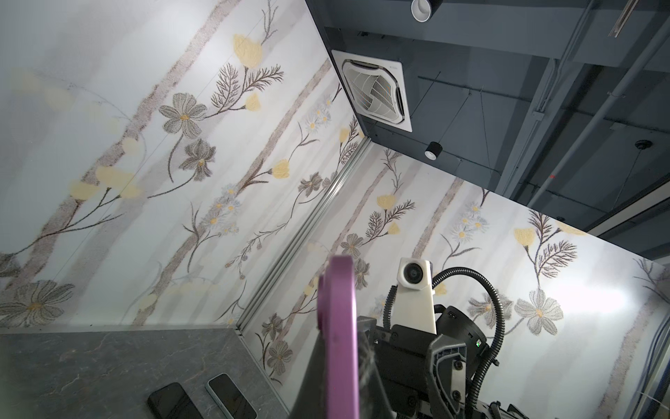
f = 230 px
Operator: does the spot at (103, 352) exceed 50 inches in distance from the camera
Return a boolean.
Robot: False
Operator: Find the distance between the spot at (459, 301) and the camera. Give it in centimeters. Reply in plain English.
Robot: The range from the camera to the spot at (459, 301) is 74.3 centimeters.
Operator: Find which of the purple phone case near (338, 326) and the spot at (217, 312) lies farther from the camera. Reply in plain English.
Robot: Given the purple phone case near (338, 326) and the spot at (217, 312), the farther one from the lens is the spot at (217, 312).
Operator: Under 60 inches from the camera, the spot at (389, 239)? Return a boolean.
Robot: True
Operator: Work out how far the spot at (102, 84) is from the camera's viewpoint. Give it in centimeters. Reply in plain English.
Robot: Seen from the camera, the spot at (102, 84) lies at a depth of 43.4 centimeters.
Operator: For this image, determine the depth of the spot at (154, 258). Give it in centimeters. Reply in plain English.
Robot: The spot at (154, 258) lies at roughly 63.3 centimeters from the camera.
